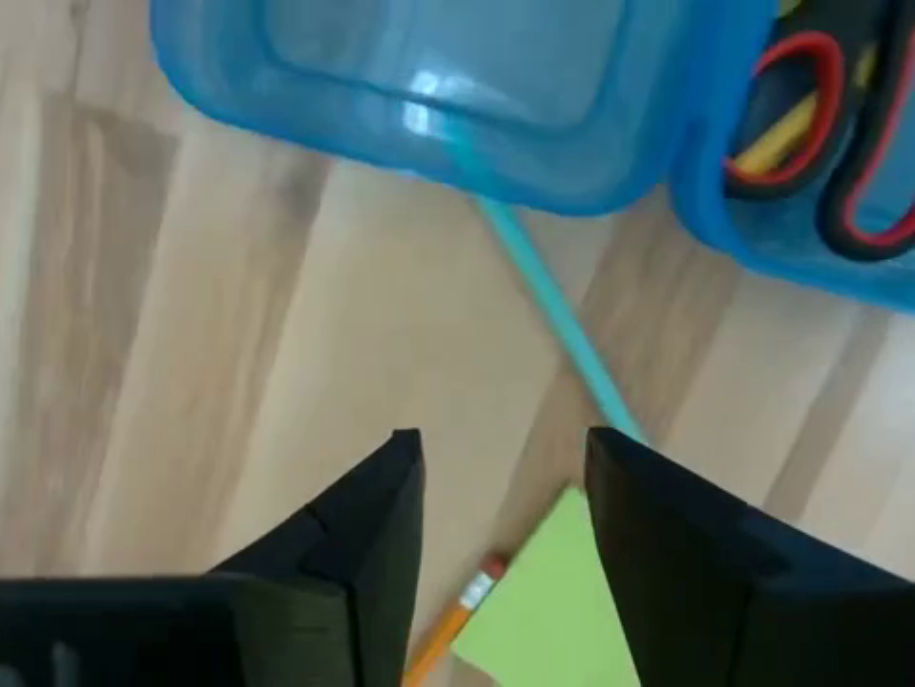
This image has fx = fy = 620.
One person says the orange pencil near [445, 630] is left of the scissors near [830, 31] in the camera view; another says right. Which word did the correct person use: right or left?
left
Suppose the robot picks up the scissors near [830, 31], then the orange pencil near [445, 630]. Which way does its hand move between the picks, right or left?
left
